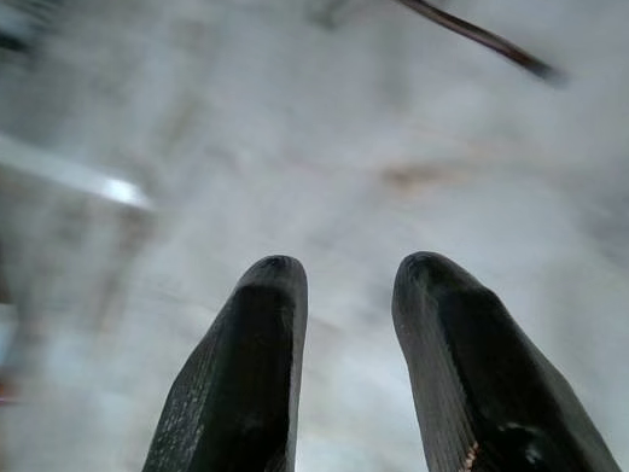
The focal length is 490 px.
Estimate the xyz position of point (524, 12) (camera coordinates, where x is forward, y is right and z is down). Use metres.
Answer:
(0.904, 0.385, -0.410)

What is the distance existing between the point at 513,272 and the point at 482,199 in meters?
0.142

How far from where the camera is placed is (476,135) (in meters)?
0.906

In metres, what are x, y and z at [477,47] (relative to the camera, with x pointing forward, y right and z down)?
(0.967, 0.319, -0.369)

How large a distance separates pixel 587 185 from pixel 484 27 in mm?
393

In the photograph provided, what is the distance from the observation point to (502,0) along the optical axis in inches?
37.41

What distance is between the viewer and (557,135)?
31.47 inches

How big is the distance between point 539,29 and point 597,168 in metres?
0.289

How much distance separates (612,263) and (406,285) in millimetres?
752

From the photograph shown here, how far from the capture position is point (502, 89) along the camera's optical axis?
891 millimetres

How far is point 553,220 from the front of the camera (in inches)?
30.40

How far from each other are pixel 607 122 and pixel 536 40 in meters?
0.210

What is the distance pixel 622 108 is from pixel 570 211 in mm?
178

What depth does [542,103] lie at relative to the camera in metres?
0.830

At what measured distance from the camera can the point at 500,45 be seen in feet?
2.979

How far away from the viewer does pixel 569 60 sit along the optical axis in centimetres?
81.8

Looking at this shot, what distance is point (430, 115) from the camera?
3.309 ft

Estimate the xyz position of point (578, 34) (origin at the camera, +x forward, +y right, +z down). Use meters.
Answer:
(0.821, 0.441, -0.336)
